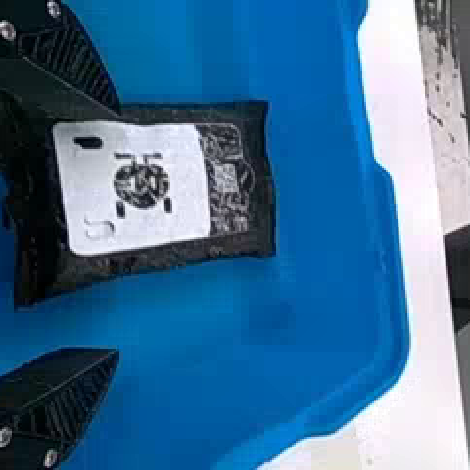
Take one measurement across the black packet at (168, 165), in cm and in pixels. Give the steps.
Real span ≈ 12.8 cm
Edge pixels: (9, 195), (265, 147)
Apparent span = √((265 − 9)² + (195 − 147)²) = 260 px
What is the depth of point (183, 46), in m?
0.237
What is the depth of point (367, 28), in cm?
33.7
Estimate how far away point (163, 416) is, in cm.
20.1
